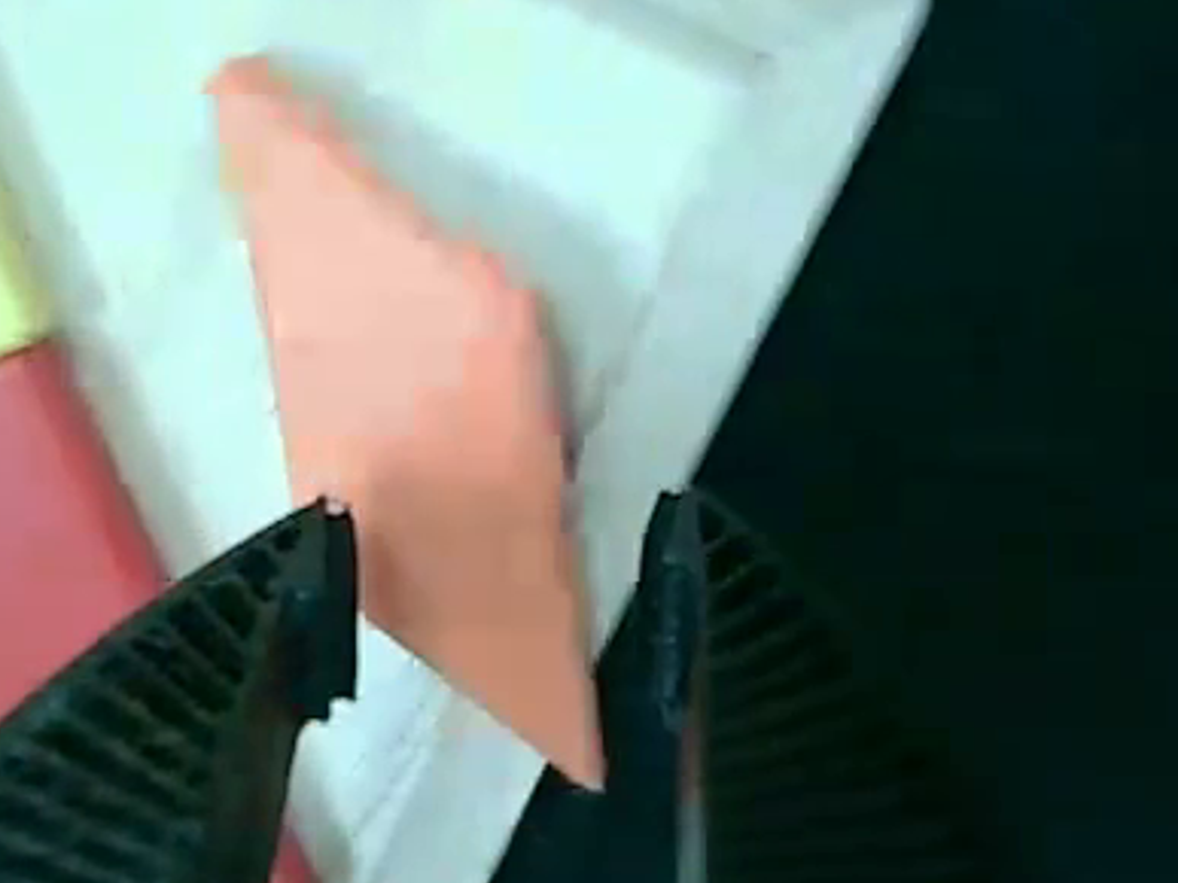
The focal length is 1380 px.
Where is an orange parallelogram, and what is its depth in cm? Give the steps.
Location: (403, 372)
Endpoints: (286, 452), (565, 390)
Size in the image = sqrt((565 - 286)**2 + (452 - 390)**2) = 286 px
Physical size ~ 2.9 cm
Distance = focal length * physical size / size in the image = 1380 * 2.9 / 286 = 14.0 cm
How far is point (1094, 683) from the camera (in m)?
0.150
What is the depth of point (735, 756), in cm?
9.5
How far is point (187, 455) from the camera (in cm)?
14.4
